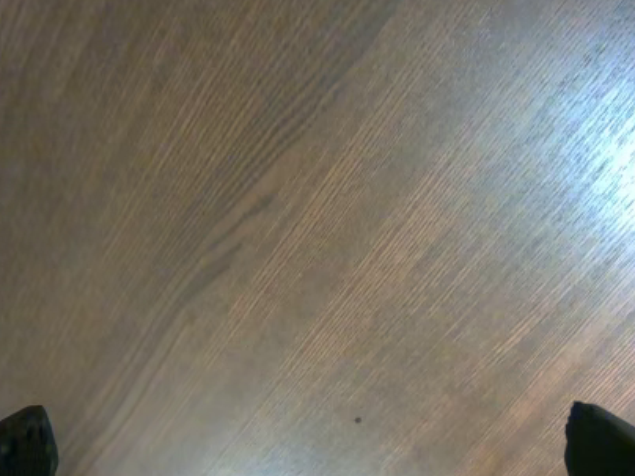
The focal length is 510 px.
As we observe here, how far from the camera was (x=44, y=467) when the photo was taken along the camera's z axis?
0.302 ft

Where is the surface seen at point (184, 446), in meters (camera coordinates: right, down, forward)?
(-0.097, 0.152, 0.364)

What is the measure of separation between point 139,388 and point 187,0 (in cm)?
25.1

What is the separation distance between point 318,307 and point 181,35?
0.180 meters

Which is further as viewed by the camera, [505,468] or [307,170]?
[505,468]

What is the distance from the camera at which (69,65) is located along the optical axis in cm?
28.1

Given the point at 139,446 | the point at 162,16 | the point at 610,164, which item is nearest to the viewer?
the point at 162,16

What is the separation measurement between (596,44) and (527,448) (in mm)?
269

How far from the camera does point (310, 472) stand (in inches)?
14.65

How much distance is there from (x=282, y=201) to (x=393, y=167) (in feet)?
0.226

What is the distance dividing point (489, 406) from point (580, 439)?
0.948ft

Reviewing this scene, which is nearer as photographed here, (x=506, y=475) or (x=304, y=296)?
(x=304, y=296)

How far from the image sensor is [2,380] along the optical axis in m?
0.346

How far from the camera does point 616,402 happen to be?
1.160 feet

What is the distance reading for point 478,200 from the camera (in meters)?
0.308

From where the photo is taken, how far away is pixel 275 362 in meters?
0.342

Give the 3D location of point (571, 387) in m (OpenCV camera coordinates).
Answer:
(0.173, 0.102, 0.350)

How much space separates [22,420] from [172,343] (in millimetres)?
258

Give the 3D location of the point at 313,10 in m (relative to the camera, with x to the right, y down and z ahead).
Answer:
(-0.002, -0.122, 0.274)

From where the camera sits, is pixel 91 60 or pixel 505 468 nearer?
pixel 91 60

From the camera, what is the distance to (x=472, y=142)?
29.7cm

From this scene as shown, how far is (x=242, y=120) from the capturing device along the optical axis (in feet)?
0.957

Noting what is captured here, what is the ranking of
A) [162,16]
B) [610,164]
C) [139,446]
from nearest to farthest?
[162,16] < [610,164] < [139,446]
